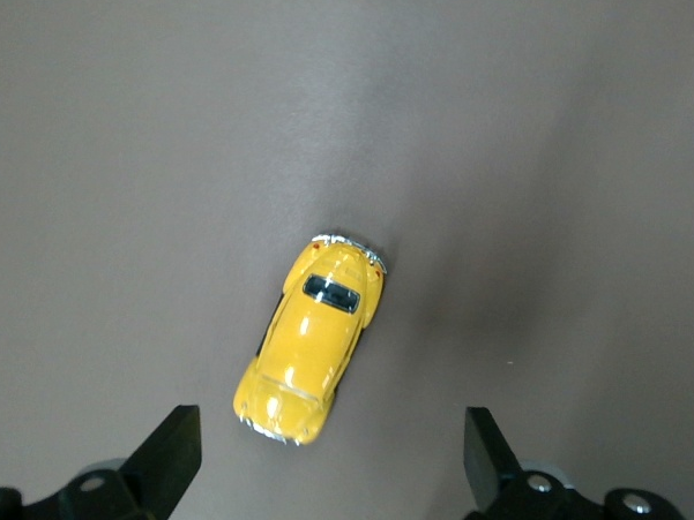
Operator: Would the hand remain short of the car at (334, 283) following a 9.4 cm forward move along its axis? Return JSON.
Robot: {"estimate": false}
